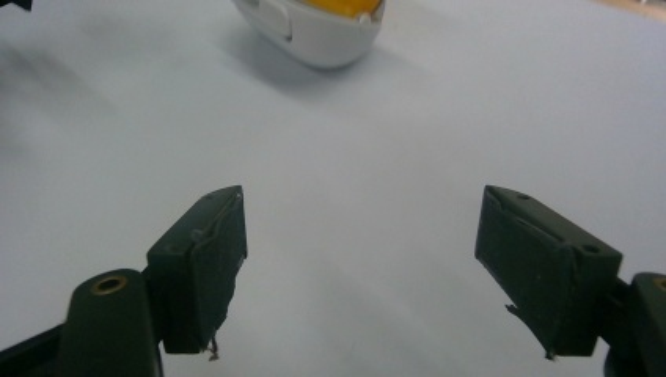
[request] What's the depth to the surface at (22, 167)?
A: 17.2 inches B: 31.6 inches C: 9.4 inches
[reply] C: 9.4 inches
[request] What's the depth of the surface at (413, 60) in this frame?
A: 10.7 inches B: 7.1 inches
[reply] A: 10.7 inches
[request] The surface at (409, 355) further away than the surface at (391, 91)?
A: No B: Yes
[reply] A: No
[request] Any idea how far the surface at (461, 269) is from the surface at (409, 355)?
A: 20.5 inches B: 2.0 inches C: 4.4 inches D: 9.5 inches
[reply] B: 2.0 inches
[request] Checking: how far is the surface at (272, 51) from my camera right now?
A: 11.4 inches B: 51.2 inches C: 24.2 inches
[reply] A: 11.4 inches
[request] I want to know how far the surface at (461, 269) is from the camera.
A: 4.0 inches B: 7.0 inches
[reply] B: 7.0 inches
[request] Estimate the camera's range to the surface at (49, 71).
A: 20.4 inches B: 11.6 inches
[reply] B: 11.6 inches
